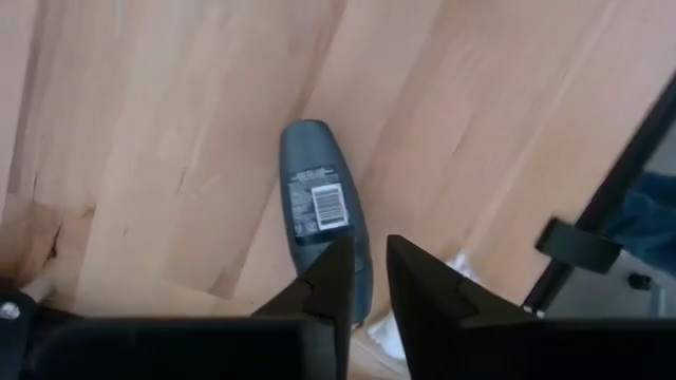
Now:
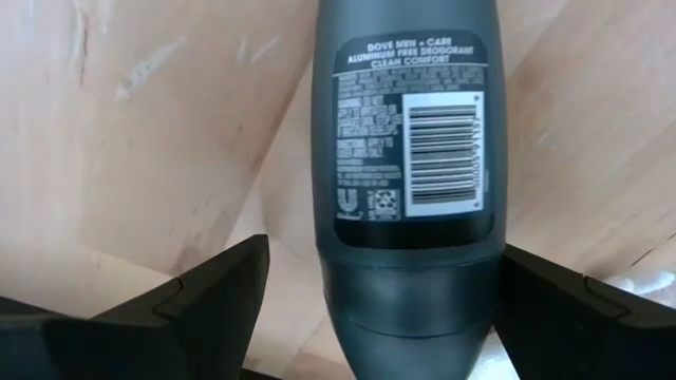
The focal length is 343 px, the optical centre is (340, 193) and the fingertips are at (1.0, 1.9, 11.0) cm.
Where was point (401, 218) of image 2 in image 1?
[318, 231]
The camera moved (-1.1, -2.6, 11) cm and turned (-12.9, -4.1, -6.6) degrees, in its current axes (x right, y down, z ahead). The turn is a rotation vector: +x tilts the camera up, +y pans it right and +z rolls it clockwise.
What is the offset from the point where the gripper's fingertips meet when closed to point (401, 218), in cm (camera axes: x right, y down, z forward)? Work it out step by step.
Match in image 1: (318, 231)
Lens distortion: small
Without the rotation = (318, 231) rotated by (12.9, 4.1, 6.6) degrees = (343, 152)
Parallax in y = 152 - 218 = -66 px
Pixels from centre = 152 - 193 = -41 px
Depth = (focal length * move down - pixels from centre * move ahead) / parallax = (343 * (-2.6) - (-41) * 11) / (-66) = (-891.8 - (-451)) / (-66) = -440.8 / (-66) = 6.7 cm
Right of the camera = (x - centre x) * depth / focal length = (401 - 340) * 6.7 / 343 = 1.2 cm
Down from the camera = (y - centre y) * depth / focal length = (218 - 193) * 6.7 / 343 = 0.5 cm
From the fingertips = (right, down, depth) - fingertips = (1.2, 0.5, 6.7) - (1.0, 1.9, 11.0) = (0.2, -1.4, -4.3) cm
Between the fingers? no
